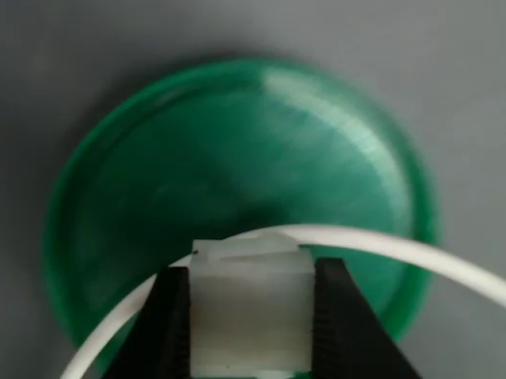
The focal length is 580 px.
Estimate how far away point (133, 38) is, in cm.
13.0
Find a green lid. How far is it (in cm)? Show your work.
Pixel: (229, 148)
Edge pixels: (46, 230), (400, 131)
Size in pixels = sqrt((400 - 46)^2 + (230 - 131)^2) = 368 px
Real size ≈ 8.7 cm
Distance from the camera = focal length * real size / size in pixels = 580 * 8.7 / 368 = 13.7 cm
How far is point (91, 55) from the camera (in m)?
0.13
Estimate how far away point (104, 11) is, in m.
0.13
